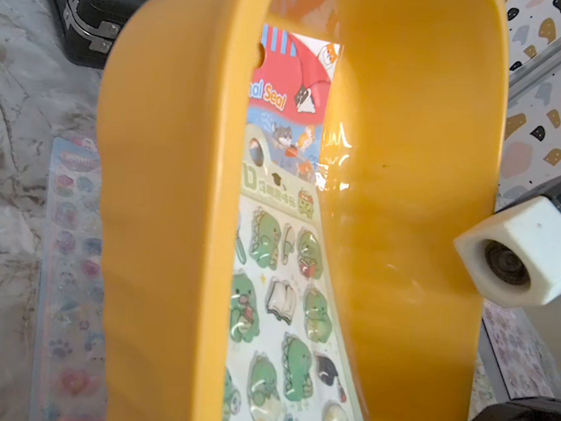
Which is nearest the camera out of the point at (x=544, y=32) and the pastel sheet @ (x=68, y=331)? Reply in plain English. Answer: Between the point at (x=544, y=32) and the pastel sheet @ (x=68, y=331), the lens is nearest to the pastel sheet @ (x=68, y=331).
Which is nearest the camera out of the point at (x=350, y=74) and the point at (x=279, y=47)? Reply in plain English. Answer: Between the point at (x=350, y=74) and the point at (x=279, y=47), the lens is nearest to the point at (x=279, y=47).
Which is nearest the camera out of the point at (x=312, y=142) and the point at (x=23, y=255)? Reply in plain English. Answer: Between the point at (x=312, y=142) and the point at (x=23, y=255), the lens is nearest to the point at (x=312, y=142).
